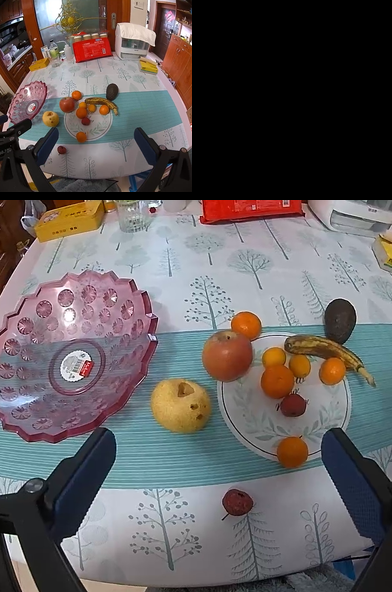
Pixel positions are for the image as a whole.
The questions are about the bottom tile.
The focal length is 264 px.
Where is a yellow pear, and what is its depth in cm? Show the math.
Pixel: (180, 406)
Edges: (150, 405), (210, 405)
Apparent size = 210 − 150 = 60 px
True size ≈ 7.0 cm
Distance from the camera = focal length × true size ÷ apparent size = 264 × 7.0 ÷ 60 = 30.8 cm
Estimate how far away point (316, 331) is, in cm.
42.4
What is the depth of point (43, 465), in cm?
28.0
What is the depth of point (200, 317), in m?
0.423
